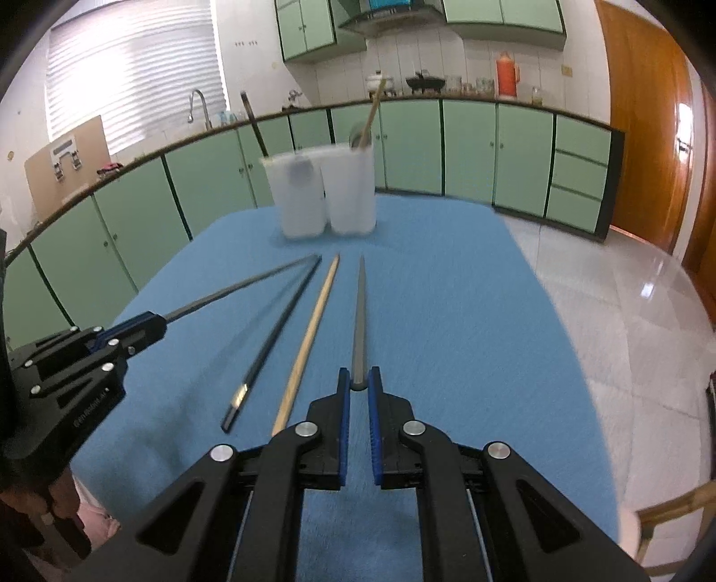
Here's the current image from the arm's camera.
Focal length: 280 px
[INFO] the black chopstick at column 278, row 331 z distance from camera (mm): 248
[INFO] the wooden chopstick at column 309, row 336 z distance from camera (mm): 234
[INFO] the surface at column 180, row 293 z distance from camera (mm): 332
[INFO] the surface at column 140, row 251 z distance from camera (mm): 1100
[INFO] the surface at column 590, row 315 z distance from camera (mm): 843
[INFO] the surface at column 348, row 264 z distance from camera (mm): 327
